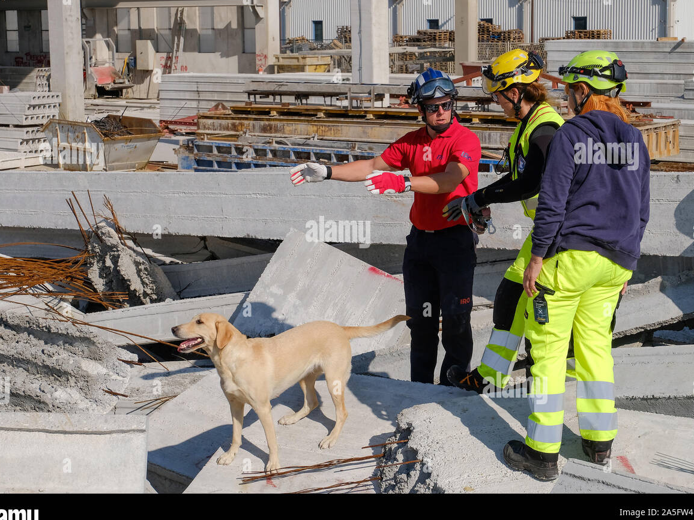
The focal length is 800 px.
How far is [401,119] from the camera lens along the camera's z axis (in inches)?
428

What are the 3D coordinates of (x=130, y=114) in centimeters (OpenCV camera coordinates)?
(-651, -439, 2399)

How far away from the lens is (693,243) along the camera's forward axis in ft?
19.3

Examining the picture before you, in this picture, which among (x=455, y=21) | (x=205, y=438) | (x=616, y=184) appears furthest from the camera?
(x=455, y=21)

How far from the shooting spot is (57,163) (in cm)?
1076

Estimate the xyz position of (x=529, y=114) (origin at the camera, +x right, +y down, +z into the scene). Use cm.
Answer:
(90, -71, 394)

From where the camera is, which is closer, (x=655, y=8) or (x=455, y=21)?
(x=455, y=21)

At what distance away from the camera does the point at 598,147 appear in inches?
127

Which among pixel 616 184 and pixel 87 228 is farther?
pixel 87 228

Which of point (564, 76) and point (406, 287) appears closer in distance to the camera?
point (564, 76)

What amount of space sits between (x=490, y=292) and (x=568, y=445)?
294cm

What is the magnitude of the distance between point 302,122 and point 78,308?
15.4 feet

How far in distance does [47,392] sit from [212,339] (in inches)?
64.5

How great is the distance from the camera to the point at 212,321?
3.65 m

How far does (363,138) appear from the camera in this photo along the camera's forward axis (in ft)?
33.3

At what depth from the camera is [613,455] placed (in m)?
3.59

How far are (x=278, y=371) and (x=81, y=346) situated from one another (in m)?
1.72

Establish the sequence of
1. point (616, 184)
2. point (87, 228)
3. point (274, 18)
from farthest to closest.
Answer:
point (274, 18) → point (87, 228) → point (616, 184)

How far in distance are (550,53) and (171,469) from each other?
1210 centimetres

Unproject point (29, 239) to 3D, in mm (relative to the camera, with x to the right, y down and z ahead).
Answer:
(-3249, -215, 8151)

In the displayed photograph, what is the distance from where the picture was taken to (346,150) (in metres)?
9.94

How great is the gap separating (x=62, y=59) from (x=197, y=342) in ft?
54.8
